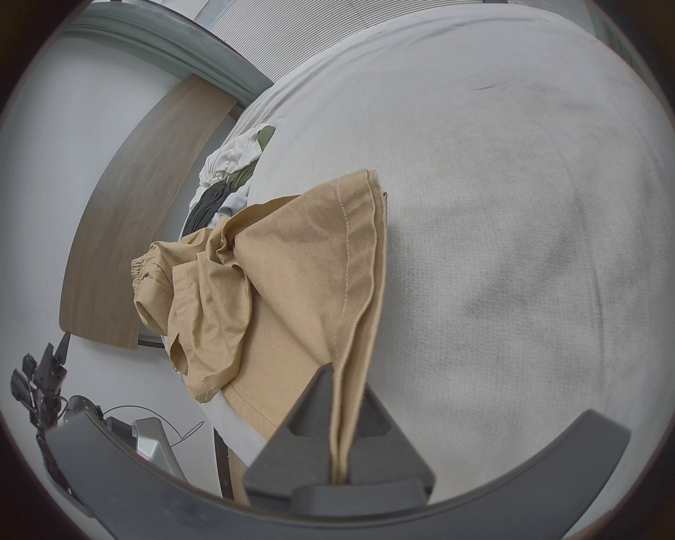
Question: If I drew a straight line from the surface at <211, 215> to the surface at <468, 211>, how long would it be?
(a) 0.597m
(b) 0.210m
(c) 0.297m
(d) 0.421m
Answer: (d) 0.421m

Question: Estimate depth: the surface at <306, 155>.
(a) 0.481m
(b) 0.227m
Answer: (b) 0.227m

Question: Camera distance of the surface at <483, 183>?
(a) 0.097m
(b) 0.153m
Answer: (a) 0.097m

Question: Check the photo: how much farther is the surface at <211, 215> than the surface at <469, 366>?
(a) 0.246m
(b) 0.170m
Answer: (a) 0.246m

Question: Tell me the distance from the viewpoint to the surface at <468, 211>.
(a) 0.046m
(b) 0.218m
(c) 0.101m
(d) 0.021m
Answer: (c) 0.101m

